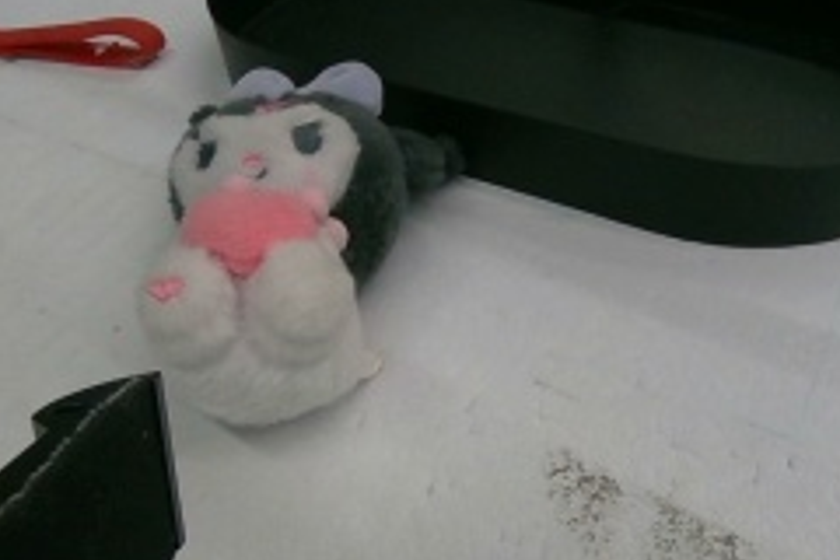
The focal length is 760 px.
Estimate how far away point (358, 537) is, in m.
0.175
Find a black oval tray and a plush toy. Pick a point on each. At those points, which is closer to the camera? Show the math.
Black oval tray: pixel (719, 99), depth: about 29.2 cm
Plush toy: pixel (299, 173), depth: about 19.1 cm
Comparison: 19.1 < 29.2
Answer: plush toy
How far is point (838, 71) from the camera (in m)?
0.300
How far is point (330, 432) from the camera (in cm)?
19.6
